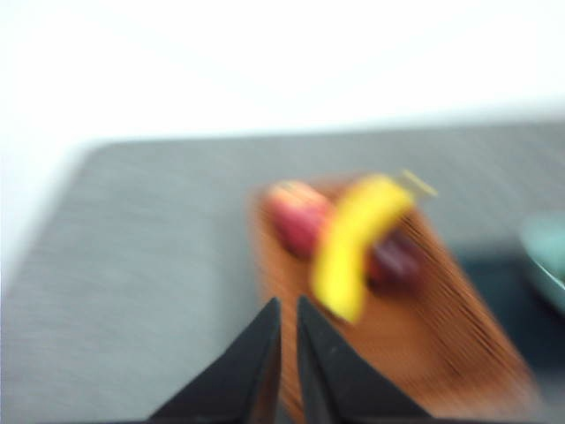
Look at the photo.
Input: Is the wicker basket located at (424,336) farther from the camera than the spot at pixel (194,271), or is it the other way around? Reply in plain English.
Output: The spot at pixel (194,271) sits farther back.
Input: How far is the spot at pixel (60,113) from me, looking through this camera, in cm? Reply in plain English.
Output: Roughly 67.7 cm.
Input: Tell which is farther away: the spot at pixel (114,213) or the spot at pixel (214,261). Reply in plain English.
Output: The farther one is the spot at pixel (114,213).
